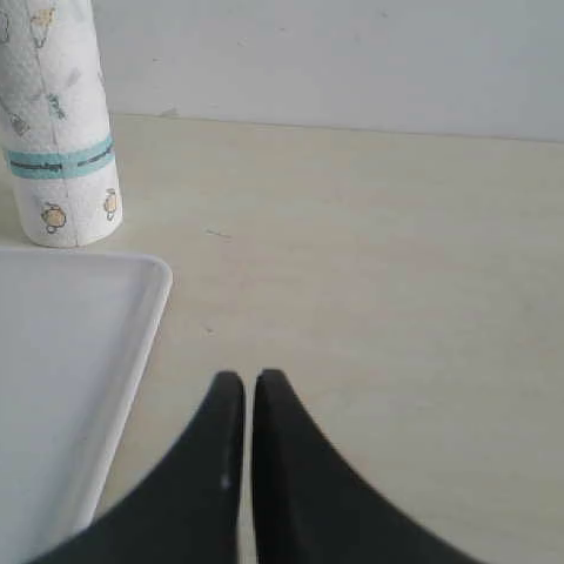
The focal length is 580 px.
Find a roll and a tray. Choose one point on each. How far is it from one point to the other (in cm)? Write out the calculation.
Roll: at (49, 129), depth: about 41.5 cm
Tray: at (133, 319), depth: about 39.8 cm
Difference in the image plane: about 14.7 cm
Depth difference = 41.5 - 39.8 = 1.7 cm
Straight-line distance = sqrt(difference in the image plane^2 + depth difference^2) = sqrt(14.7^2 + 1.7^2) = 14.8 cm
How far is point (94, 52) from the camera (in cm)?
42.1
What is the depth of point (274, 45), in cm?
62.5
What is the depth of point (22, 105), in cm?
40.4
